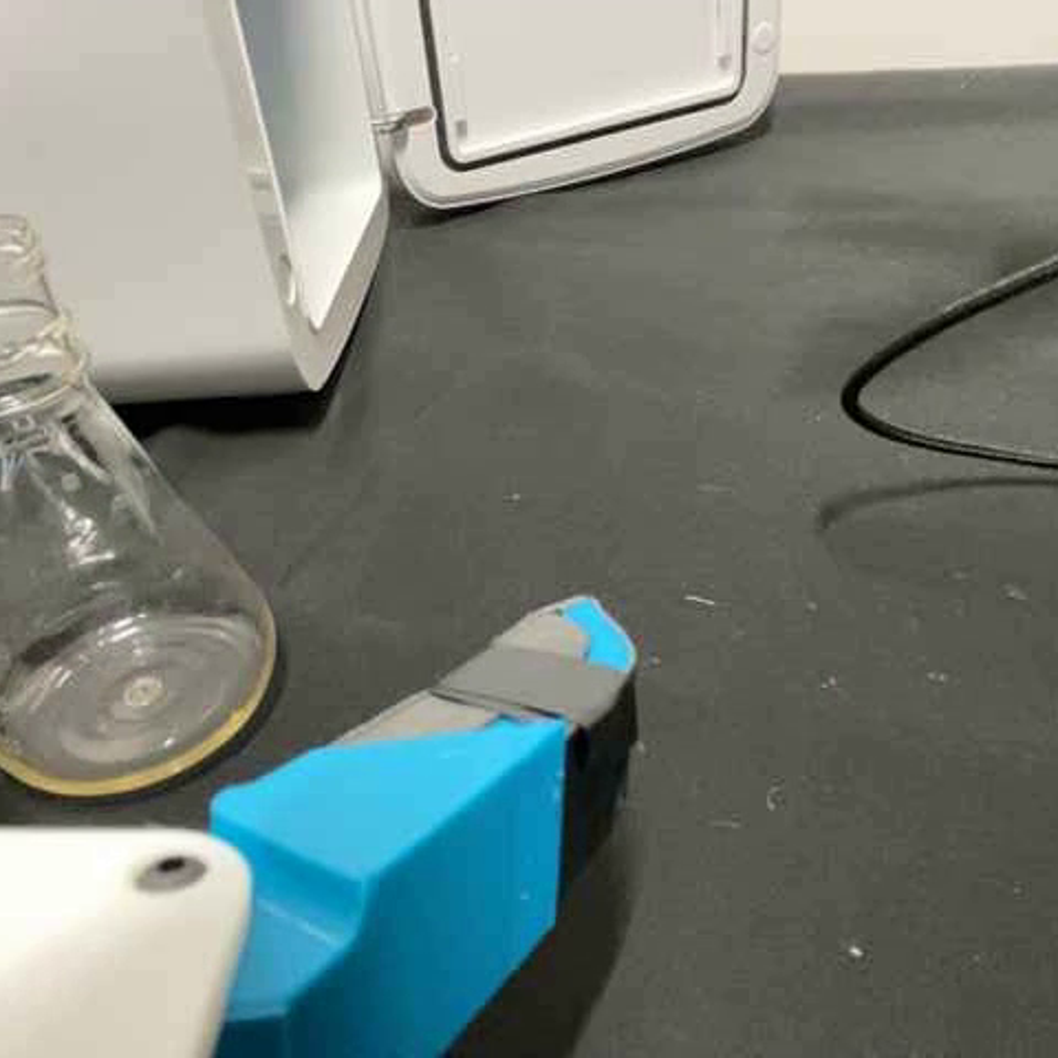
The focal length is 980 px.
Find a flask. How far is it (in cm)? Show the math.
Location: (113, 627)
Edge pixels: (12, 216), (148, 784)
Apparent span = sqrt((148 - 12)^2 + (784 - 216)^2) = 584 px
True span ≈ 13.7 cm
Distance = focal length * true span / apparent span = 980 * 13.7 / 584 = 23.0 cm
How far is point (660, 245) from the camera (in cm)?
52.7
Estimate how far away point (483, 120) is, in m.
0.589
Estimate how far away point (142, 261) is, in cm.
36.0
